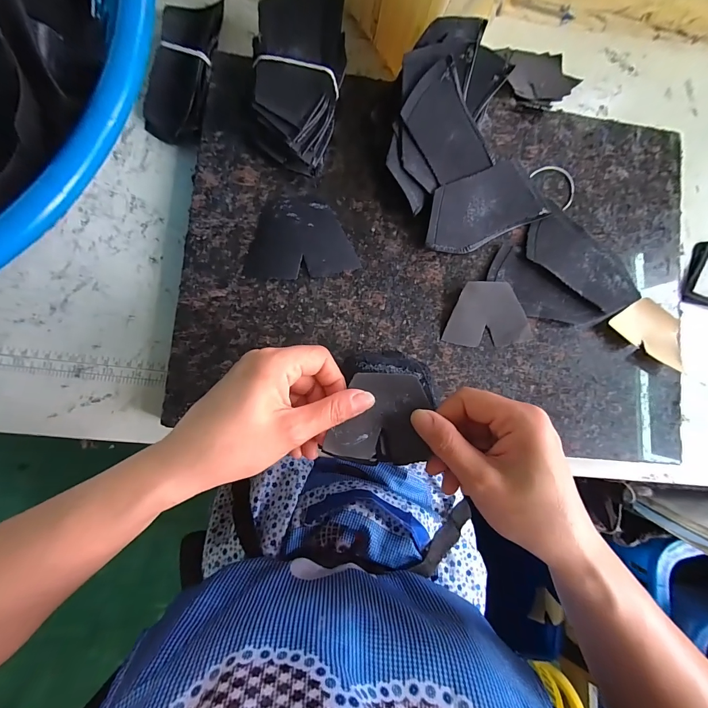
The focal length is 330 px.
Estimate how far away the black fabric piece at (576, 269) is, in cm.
33.9
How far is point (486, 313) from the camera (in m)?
0.319
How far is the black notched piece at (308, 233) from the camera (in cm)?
31.3
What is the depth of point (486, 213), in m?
0.323
